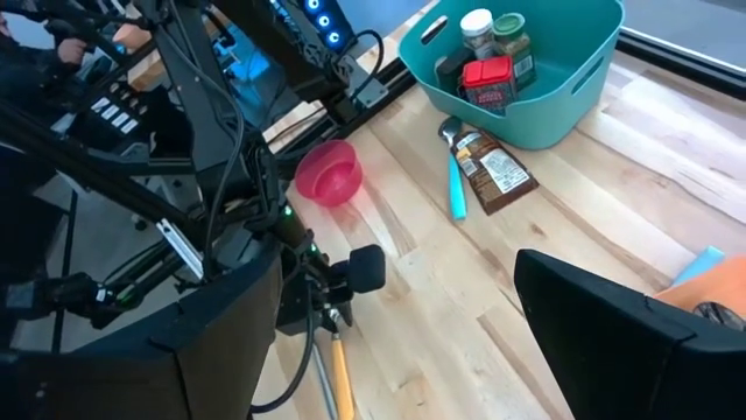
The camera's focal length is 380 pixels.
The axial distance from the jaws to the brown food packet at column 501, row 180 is 16.0 in.
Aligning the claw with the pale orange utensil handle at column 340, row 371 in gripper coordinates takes 2.0 in left and 12.2 in down.
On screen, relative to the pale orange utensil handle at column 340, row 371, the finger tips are higher.
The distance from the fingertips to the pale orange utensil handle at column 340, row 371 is 16.7 in.
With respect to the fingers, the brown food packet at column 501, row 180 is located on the right.
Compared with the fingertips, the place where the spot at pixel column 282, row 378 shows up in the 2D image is lower.
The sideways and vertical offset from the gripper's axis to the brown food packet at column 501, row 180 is 6.6 in right and 3.7 in down.
